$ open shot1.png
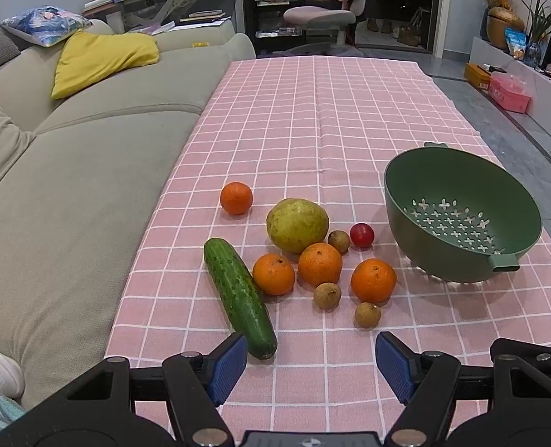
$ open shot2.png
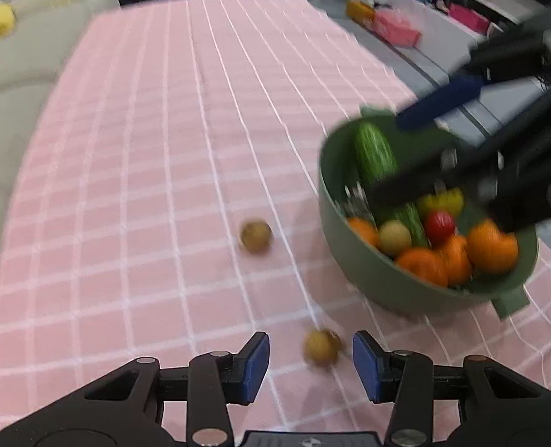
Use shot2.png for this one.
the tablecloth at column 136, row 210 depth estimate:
12 inches
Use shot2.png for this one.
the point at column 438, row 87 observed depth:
6 inches
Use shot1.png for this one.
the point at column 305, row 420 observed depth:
10 inches
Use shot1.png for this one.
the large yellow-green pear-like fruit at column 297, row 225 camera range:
14 inches
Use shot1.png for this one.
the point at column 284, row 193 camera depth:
19 inches
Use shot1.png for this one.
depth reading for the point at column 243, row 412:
10 inches
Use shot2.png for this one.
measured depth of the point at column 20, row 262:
10 inches
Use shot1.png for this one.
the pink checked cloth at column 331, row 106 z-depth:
28 inches
